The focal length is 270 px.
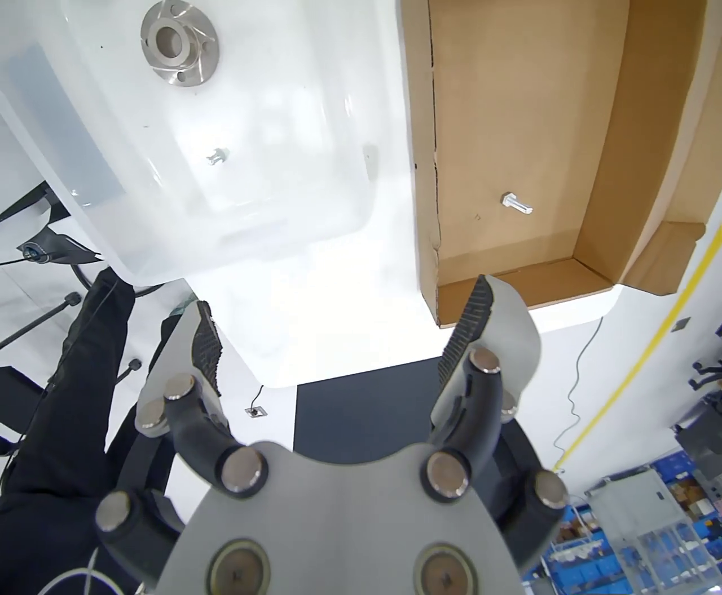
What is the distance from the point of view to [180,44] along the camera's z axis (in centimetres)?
18.4

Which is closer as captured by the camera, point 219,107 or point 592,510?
point 219,107

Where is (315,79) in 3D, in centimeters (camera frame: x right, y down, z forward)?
(-2.4, -17.1, 21.3)

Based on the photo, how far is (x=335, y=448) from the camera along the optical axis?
758mm

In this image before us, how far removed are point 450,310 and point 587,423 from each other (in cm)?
338.0

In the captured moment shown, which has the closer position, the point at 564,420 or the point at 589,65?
the point at 589,65

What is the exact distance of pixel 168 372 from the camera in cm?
8.7

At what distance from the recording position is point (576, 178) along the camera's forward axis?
27.5 centimetres

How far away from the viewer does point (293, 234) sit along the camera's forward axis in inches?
8.31

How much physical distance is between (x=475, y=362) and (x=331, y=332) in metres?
0.329

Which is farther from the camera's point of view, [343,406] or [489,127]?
[343,406]

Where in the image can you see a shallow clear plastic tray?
[315,224]

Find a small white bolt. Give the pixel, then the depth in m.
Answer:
(517,203), 0.274 m

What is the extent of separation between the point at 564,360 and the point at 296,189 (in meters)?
2.301

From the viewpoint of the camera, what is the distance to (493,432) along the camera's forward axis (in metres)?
0.066

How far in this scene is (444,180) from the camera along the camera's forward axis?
0.271 metres

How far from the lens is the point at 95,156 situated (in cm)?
23.2

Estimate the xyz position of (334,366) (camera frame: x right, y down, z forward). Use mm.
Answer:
(-19, 127, 445)

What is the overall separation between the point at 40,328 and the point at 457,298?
1887 mm
